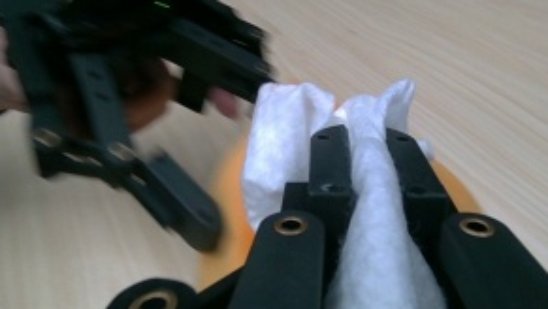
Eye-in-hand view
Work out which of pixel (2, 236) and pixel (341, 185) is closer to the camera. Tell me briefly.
Closer: pixel (341, 185)
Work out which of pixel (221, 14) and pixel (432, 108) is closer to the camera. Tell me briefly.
Closer: pixel (221, 14)
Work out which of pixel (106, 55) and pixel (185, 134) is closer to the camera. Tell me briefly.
Closer: pixel (106, 55)
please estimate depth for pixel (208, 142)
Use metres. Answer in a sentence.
Pixel (208, 142) sits about 0.330 m away.
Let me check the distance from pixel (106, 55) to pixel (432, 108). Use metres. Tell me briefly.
Around 0.233 m, point to point.
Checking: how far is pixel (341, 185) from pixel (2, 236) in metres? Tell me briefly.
Around 0.302 m.
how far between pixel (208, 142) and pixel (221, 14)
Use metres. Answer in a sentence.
My estimate is 0.151 m.
